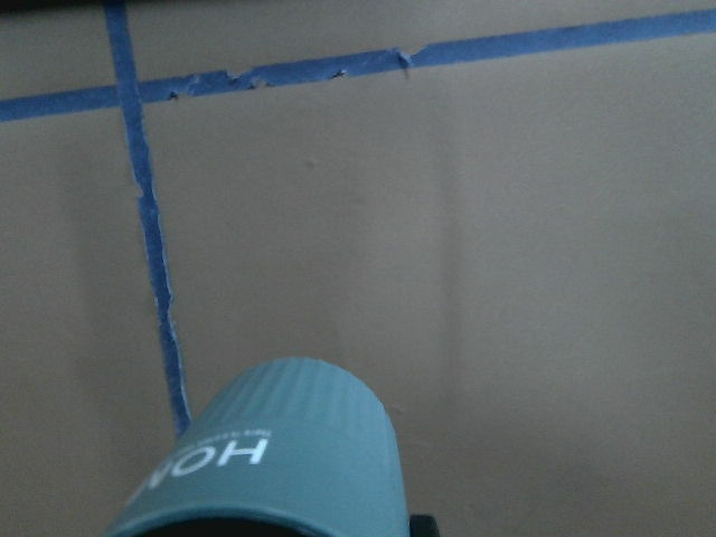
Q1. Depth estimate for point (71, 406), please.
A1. ~25.6 centimeters.

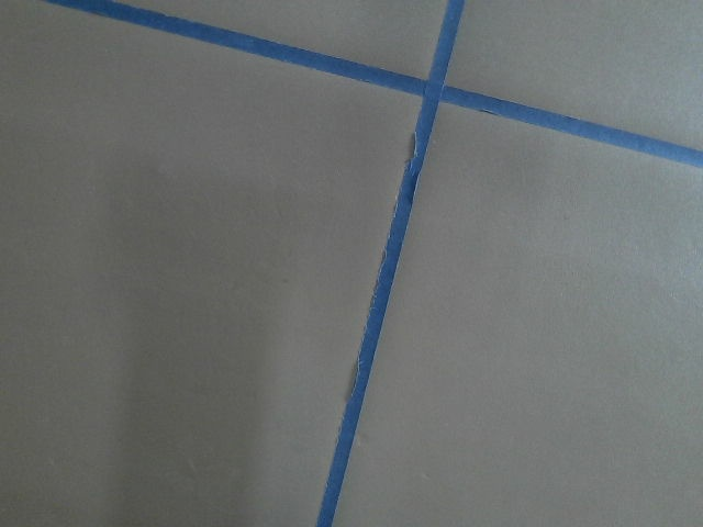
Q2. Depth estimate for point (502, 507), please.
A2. ~34.5 centimeters.

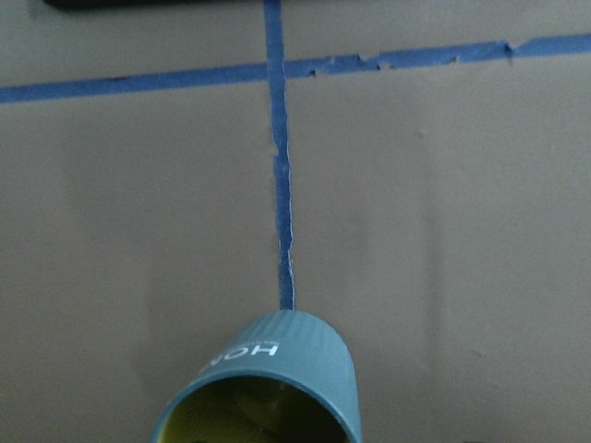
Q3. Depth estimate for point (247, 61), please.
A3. ~24.2 centimeters.

